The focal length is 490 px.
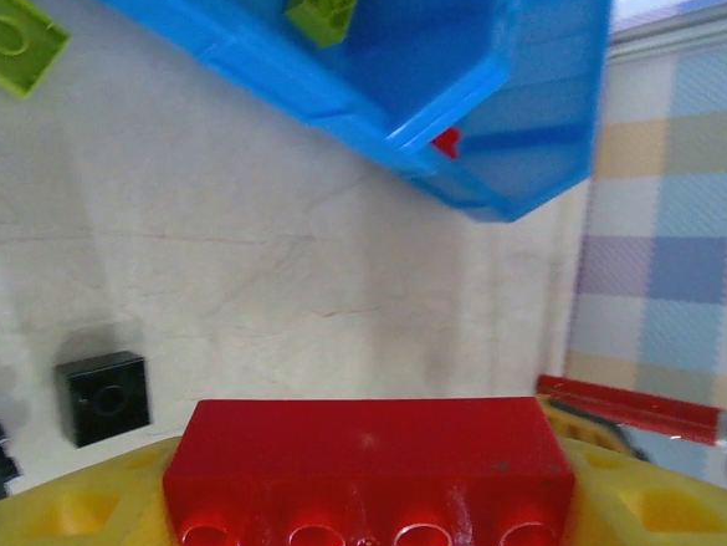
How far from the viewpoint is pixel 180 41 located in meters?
0.211

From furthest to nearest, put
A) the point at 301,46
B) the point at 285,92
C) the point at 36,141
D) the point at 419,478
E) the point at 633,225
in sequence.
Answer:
the point at 633,225 → the point at 301,46 → the point at 285,92 → the point at 36,141 → the point at 419,478

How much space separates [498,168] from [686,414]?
12.91 inches

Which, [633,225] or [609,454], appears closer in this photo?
[609,454]

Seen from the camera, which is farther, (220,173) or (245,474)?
(220,173)

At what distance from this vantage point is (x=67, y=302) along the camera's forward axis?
0.211m

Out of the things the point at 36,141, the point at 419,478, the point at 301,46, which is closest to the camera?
the point at 419,478

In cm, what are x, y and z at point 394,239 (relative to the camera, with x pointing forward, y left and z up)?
(37.3, -2.4, 2.5)

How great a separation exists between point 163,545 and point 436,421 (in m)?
0.046

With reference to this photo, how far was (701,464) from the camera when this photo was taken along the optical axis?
584mm

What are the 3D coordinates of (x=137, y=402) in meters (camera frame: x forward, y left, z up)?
(0.212, 0.099, -0.057)

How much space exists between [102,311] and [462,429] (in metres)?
0.195

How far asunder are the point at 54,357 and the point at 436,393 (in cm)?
30.6

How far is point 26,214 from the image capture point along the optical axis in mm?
198

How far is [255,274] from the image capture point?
0.282 meters

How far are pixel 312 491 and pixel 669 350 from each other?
0.700m

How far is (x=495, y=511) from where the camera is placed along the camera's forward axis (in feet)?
0.239

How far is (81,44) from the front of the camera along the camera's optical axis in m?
0.208

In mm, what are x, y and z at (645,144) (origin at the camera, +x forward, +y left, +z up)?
(709, -412, 187)

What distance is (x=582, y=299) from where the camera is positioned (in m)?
0.722

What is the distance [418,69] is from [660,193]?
0.566 m

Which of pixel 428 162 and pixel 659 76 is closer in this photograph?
pixel 428 162

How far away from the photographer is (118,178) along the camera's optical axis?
22.3 cm
